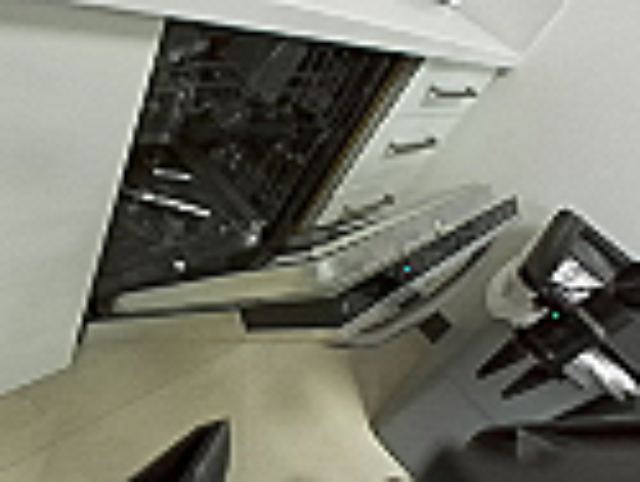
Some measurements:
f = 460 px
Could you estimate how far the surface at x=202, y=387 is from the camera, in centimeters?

119.1 centimeters

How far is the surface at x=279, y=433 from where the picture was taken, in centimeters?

120.8 centimeters

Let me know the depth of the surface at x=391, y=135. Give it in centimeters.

117.7 centimeters

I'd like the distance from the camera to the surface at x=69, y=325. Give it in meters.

0.864 meters

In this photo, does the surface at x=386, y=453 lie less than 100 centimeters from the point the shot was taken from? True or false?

false

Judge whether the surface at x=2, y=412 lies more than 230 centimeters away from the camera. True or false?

false

